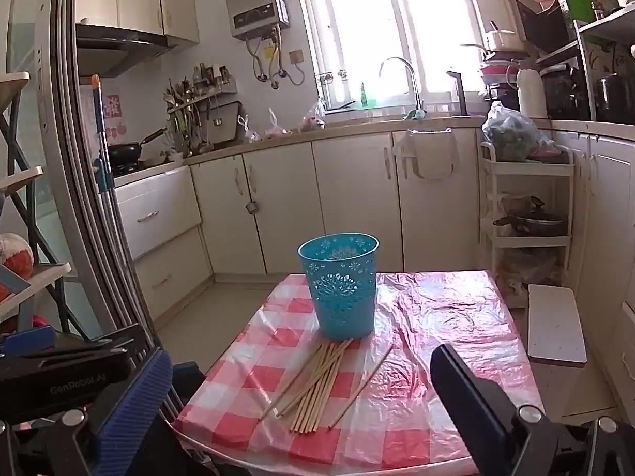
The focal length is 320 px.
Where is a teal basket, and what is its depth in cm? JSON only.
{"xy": [340, 263], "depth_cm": 46.6}
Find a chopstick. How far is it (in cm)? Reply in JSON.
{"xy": [377, 366], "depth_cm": 45.3}
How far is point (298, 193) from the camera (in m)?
1.50
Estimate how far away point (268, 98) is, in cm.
184.3
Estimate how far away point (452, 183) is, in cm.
122.3
